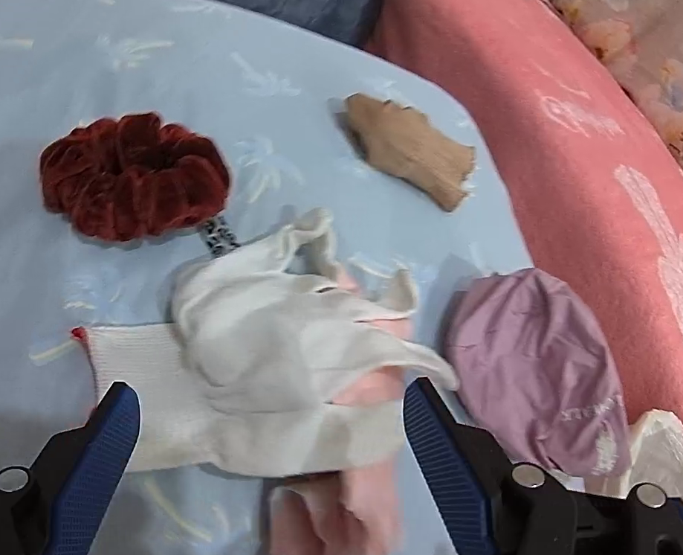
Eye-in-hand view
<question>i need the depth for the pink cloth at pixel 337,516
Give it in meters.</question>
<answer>0.150m from the camera.</answer>
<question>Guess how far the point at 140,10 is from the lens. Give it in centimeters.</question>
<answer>Somewhere near 25.7cm.</answer>
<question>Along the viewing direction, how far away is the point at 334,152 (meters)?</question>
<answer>Looks like 0.277m.</answer>
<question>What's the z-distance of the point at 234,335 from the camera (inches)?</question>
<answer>The point at 234,335 sits about 6.2in away.</answer>
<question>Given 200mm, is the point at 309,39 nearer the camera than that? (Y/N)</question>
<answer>N</answer>
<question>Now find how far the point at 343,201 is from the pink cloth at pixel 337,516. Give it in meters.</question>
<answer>They're about 0.171m apart.</answer>
